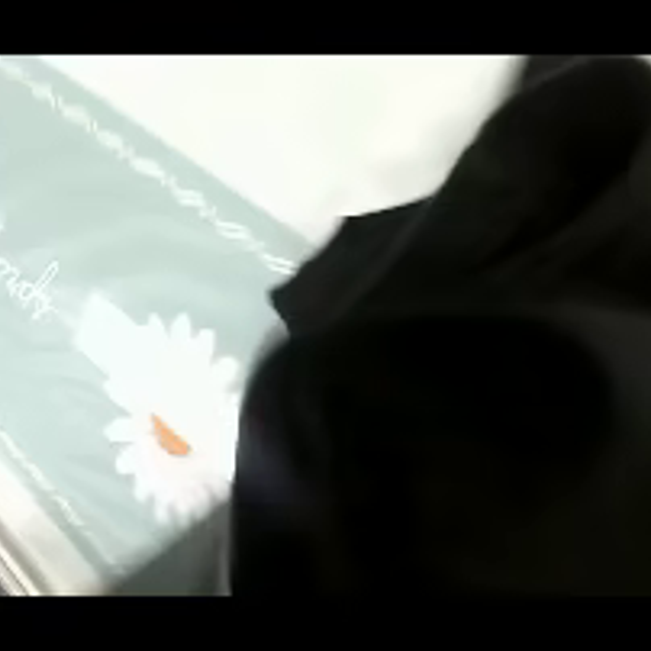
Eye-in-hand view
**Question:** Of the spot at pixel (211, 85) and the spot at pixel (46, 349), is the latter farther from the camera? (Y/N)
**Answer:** Y

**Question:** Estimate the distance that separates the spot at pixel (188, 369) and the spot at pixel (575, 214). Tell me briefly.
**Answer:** Approximately 221mm.

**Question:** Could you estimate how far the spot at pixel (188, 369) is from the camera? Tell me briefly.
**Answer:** Approximately 413mm.

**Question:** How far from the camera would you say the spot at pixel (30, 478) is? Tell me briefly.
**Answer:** Approximately 524mm.

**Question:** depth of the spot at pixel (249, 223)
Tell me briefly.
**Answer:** About 374mm.

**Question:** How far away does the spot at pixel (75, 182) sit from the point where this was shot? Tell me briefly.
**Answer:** Somewhere near 452mm.

